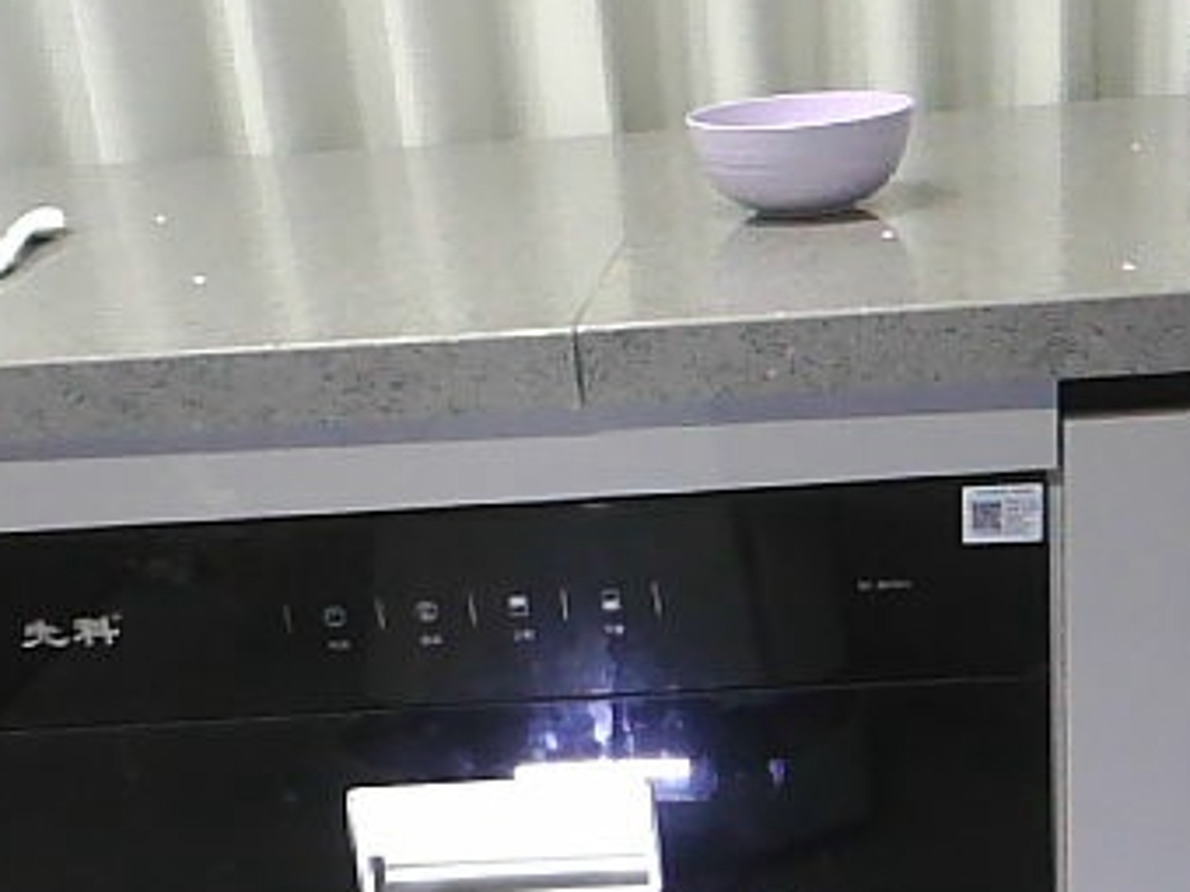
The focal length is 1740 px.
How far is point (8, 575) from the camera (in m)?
0.88
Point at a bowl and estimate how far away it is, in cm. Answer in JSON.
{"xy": [789, 155], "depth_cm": 96.1}
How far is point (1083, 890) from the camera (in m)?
0.93
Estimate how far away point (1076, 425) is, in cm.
82.5
